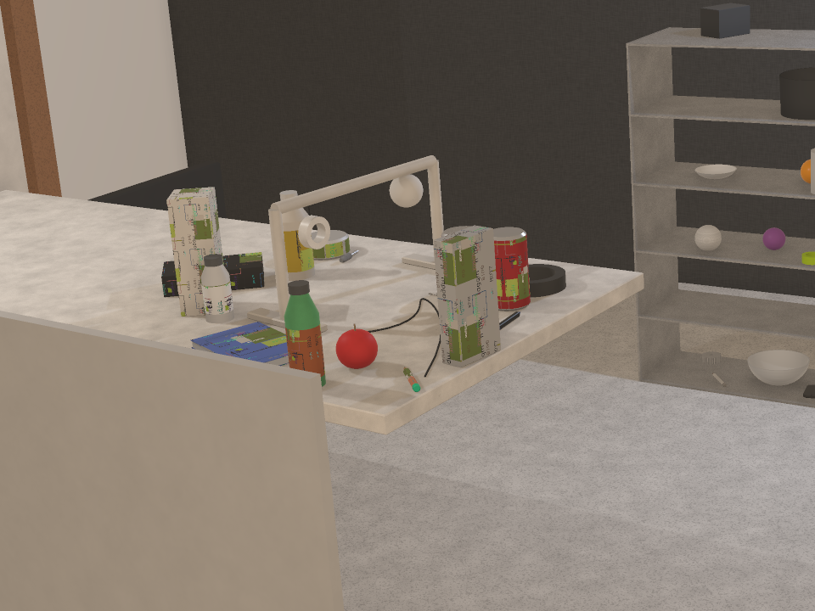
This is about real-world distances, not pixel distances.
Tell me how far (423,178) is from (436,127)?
0.633 feet

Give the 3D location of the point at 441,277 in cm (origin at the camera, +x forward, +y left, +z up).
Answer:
(235.5, -4.8, 3.9)

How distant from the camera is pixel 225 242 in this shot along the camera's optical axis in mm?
3140

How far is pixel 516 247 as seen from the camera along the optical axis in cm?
257.5

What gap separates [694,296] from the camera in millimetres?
4417

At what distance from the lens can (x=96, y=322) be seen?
2.72m

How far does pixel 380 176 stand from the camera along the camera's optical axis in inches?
106.76

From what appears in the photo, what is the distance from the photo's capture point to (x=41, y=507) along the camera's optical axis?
8.235 ft

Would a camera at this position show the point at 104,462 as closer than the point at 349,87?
Yes

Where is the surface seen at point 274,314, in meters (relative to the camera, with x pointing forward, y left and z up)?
(2.648, 0.213, -0.014)

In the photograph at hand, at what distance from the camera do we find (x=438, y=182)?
2.81 m

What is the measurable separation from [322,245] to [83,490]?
0.54 m

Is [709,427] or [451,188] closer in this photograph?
[709,427]

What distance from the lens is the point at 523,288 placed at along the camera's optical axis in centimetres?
260.1

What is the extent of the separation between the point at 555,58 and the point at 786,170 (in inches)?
46.11

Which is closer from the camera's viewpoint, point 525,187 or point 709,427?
point 709,427

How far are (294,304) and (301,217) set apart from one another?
0.55 metres

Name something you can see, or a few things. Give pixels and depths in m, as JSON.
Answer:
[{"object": "box", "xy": [467, 295], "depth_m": 2.362}]
